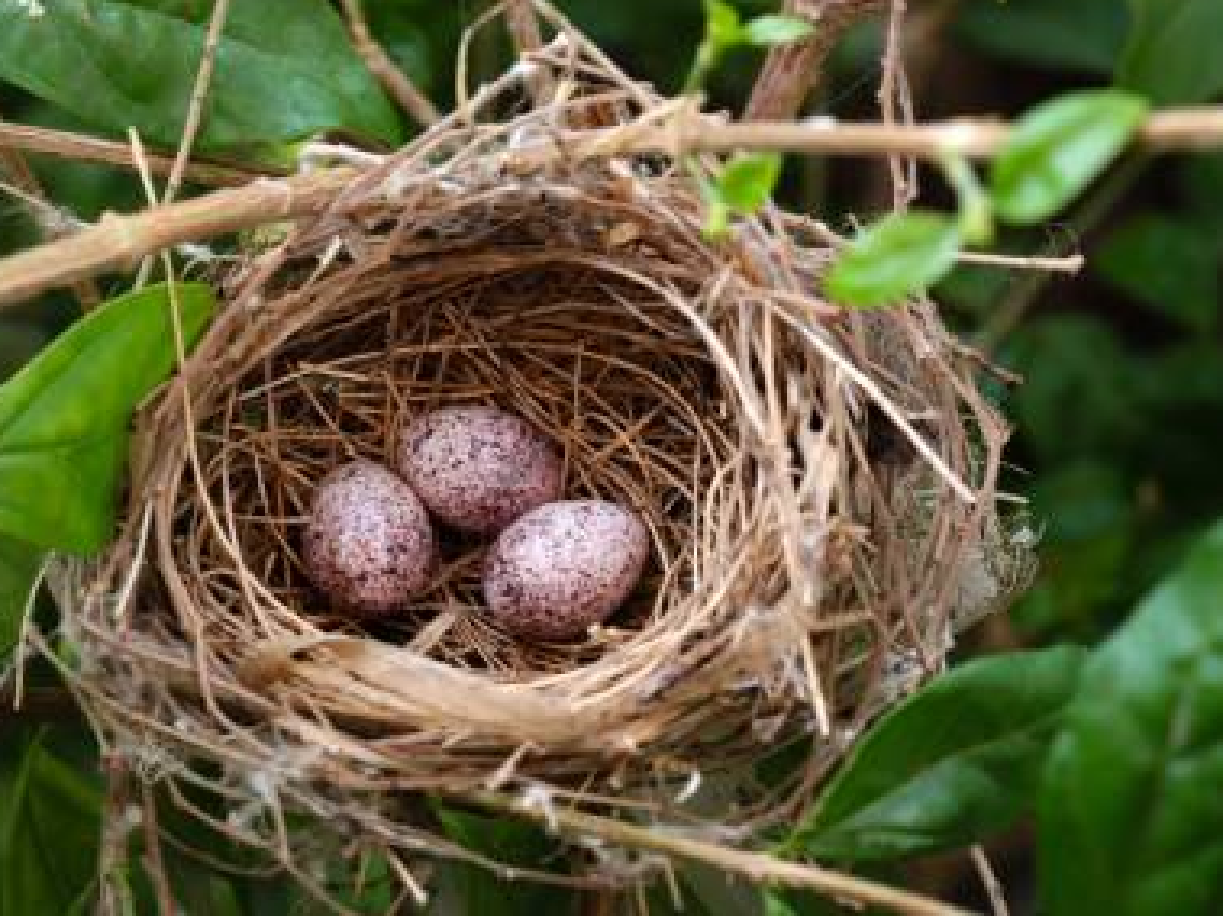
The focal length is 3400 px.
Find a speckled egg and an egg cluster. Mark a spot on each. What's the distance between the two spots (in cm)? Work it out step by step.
Speckled egg: pixel (479, 466), depth ≈ 43.5 cm
Egg cluster: pixel (472, 501), depth ≈ 44.2 cm
Difference in the image plane ≈ 0.5 cm
Depth difference = 44.2 - 43.5 = 0.7 cm
Straight-line distance = √(difference in the image plane² + depth difference²) = √(0.5² + 0.7²) = 0.9 cm
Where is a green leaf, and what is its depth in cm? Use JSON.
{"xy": [59, 424], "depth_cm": 35.5}
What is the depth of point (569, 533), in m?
0.422
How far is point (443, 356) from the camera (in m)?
0.433
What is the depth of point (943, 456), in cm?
37.8
